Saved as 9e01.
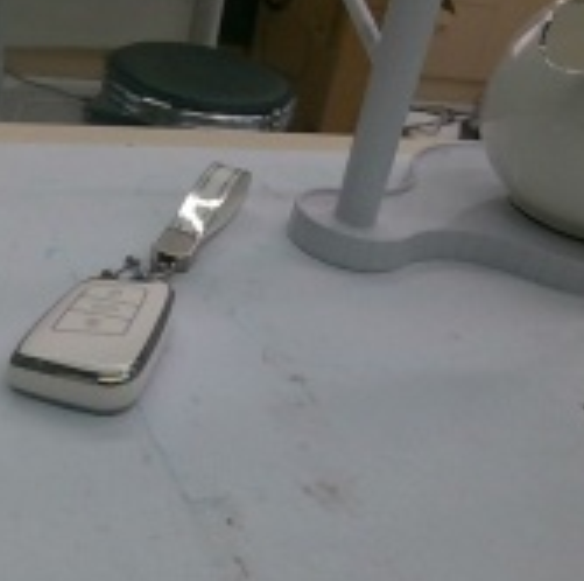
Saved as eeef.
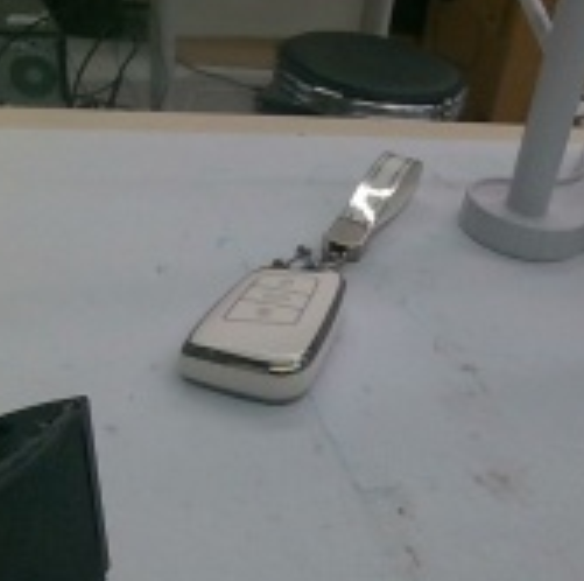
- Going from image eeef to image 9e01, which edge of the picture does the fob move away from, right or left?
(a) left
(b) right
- b
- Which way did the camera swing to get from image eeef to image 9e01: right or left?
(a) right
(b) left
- a
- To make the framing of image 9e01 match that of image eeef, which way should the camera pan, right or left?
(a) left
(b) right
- a
